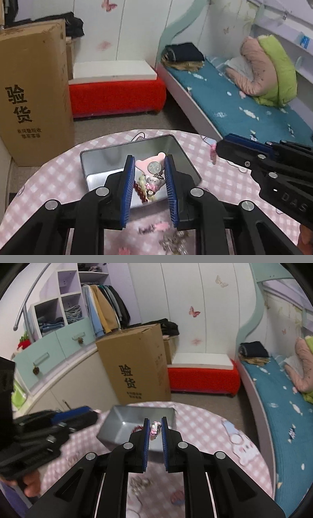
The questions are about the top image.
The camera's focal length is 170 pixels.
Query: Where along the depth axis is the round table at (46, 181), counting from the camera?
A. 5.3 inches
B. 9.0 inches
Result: B. 9.0 inches
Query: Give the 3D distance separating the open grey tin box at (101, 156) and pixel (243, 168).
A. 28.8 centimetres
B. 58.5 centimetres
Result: A. 28.8 centimetres
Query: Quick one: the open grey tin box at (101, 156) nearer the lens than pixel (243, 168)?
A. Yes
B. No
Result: A. Yes
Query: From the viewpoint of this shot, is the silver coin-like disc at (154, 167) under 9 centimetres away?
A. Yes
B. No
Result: B. No
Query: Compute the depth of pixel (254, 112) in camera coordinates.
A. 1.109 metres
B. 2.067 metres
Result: A. 1.109 metres
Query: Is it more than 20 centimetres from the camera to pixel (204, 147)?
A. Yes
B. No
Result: A. Yes
